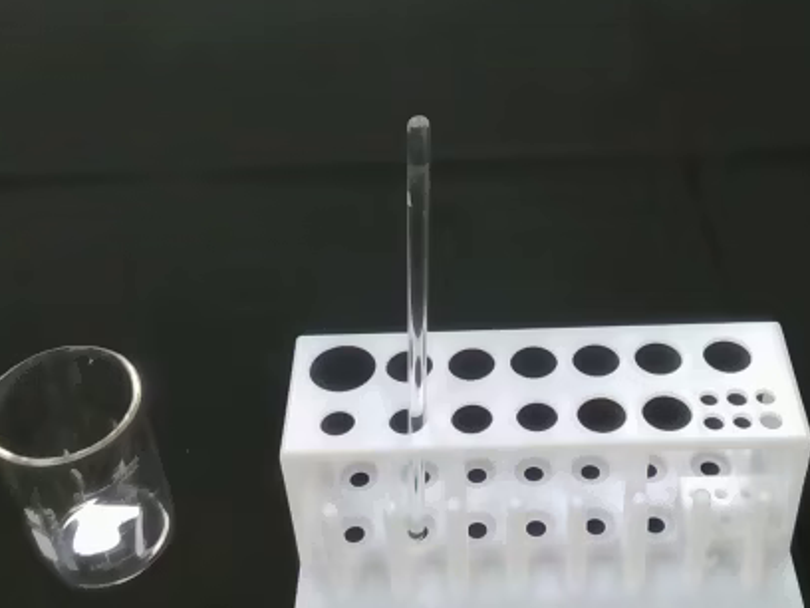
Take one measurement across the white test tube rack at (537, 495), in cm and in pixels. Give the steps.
Actual size: about 22.7 cm
Edges: (285, 484), (807, 468)
Size in the image = sqrt((807 - 285)^2 + (484 - 468)^2) = 522 px
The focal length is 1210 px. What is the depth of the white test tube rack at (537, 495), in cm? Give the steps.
Depth = focal length * actual size / size in the image = 1210 * 22.7 / 522 = 52.6 cm
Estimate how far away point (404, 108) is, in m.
0.860
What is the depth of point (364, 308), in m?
0.708
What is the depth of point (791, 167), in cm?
80.1
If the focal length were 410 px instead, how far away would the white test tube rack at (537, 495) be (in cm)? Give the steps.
Depth = focal length * actual size / size in the image = 410 * 22.7 / 522 = 17.8 cm
